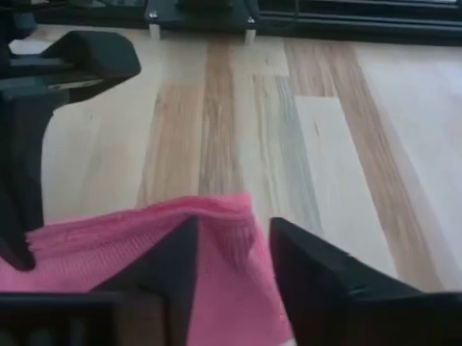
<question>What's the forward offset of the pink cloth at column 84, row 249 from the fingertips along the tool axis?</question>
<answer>About 33 mm.</answer>
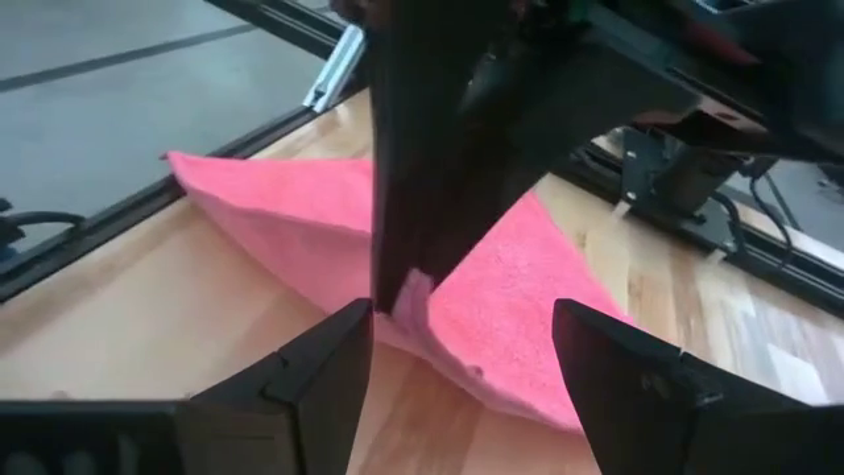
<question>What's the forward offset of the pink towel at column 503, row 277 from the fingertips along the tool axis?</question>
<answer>About 175 mm.</answer>
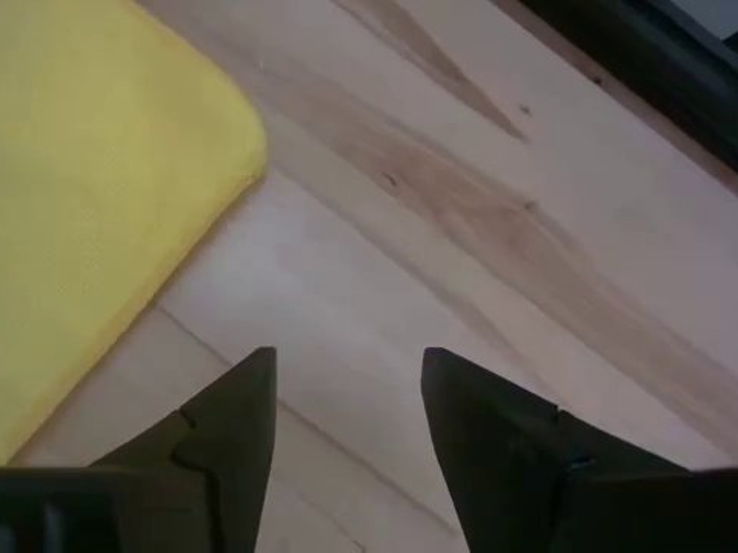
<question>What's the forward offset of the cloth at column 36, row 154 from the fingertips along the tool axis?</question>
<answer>About 68 mm.</answer>
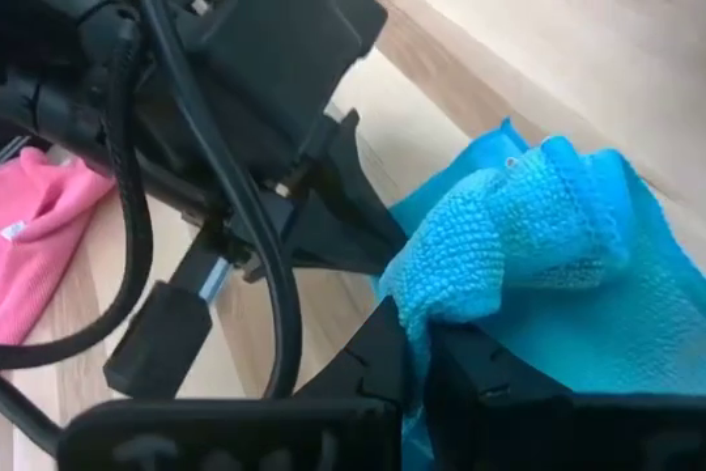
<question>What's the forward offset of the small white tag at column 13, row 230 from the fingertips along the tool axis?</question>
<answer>About 237 mm.</answer>
